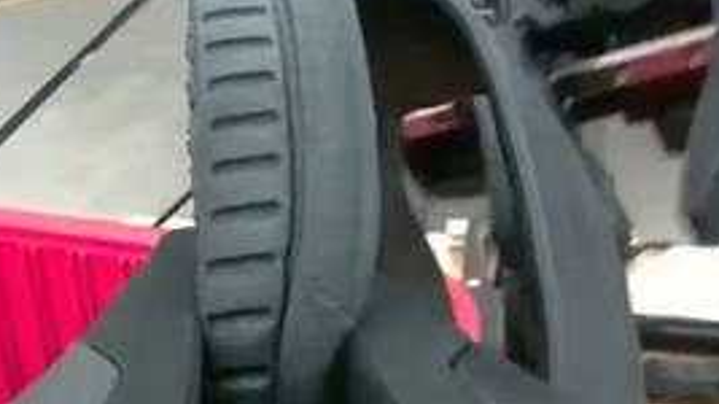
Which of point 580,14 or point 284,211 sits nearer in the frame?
point 284,211

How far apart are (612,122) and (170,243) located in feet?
0.747

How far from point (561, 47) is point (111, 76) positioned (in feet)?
10.234

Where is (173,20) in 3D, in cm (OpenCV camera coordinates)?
(-79.8, -78.2, 365.3)

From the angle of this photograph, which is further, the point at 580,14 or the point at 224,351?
the point at 580,14

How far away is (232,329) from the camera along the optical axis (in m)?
0.082

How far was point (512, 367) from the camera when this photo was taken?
75mm

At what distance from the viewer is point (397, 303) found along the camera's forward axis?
0.283 ft

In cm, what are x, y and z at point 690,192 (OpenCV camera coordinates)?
(7.1, -0.3, 21.0)

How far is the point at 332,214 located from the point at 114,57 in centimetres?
345.8

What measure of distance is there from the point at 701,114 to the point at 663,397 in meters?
0.484

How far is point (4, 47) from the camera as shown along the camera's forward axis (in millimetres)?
3533

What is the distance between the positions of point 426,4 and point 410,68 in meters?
0.016

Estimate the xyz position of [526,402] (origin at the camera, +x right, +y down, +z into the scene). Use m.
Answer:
(0.012, 0.015, 0.069)

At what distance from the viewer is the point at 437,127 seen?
1.009 ft

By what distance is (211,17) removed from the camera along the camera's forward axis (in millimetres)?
96

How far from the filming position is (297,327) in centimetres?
8.2

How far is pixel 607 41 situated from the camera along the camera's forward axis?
27.9cm

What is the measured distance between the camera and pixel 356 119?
0.092m
